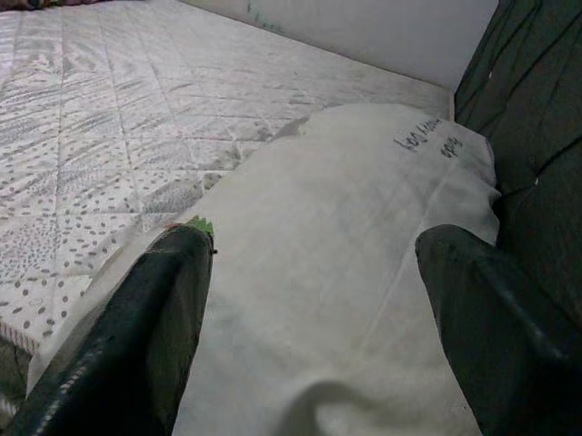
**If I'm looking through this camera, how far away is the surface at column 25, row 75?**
73.0 cm

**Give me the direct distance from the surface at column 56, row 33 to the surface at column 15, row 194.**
68.5 cm

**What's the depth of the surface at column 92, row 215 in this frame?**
47.6 cm

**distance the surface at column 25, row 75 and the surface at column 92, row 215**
46.0 cm

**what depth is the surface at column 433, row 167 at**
40.1 cm

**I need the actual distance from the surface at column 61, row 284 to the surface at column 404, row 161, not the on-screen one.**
38.5 cm

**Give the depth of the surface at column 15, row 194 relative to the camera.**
47.3 cm

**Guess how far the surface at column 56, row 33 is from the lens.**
94.1 cm

